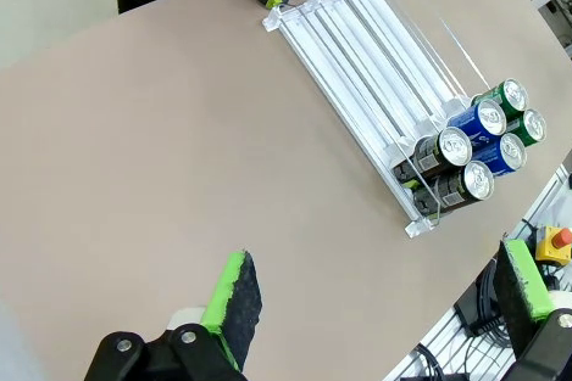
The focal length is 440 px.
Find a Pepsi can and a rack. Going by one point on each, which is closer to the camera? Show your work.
Pepsi can: pixel (483, 121), depth ≈ 55.6 cm
Rack: pixel (377, 68), depth ≈ 68.4 cm
Compare the depths: 55.6 < 68.4
Closer to the camera: Pepsi can
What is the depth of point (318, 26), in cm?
66.1
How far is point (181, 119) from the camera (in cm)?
52.1
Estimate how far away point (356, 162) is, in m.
0.614
